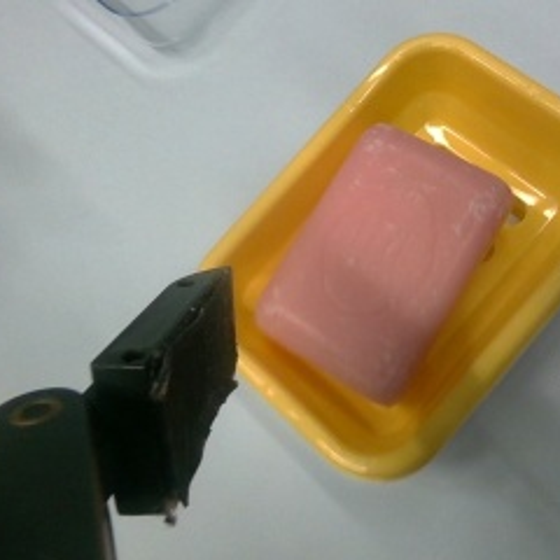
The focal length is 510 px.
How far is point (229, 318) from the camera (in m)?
0.103
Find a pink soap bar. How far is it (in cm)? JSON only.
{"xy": [395, 239], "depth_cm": 14.8}
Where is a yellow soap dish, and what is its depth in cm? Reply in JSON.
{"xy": [444, 89], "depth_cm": 17.7}
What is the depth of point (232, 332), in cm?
10.4
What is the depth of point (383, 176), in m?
0.153
